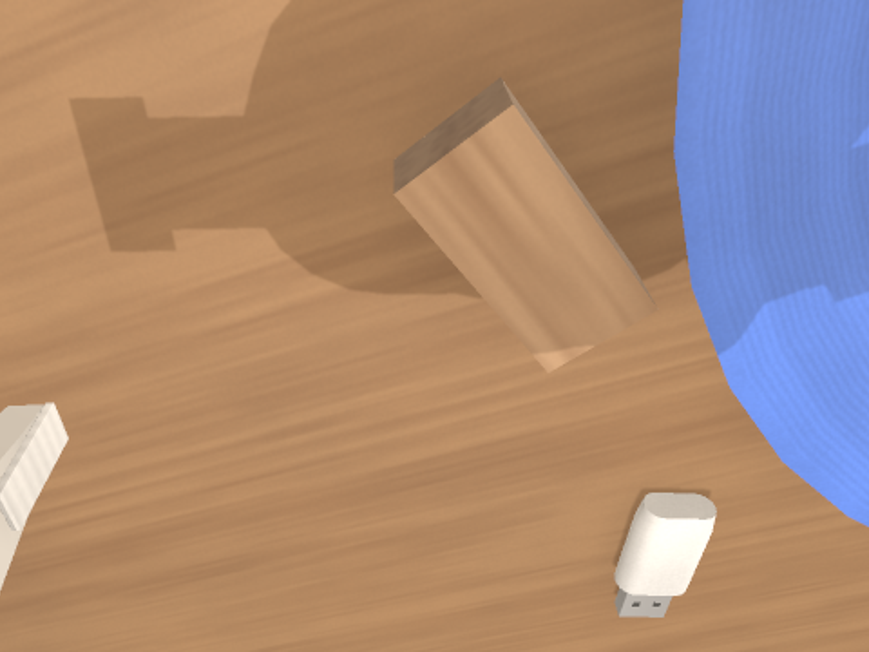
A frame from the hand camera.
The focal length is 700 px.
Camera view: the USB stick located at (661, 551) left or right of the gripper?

right

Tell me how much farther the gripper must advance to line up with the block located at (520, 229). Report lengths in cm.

3.2

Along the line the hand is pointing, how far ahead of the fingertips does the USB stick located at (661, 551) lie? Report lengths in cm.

3.5

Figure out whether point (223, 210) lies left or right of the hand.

left

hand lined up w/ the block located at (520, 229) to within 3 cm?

Yep.

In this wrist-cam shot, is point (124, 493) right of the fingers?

Nope.

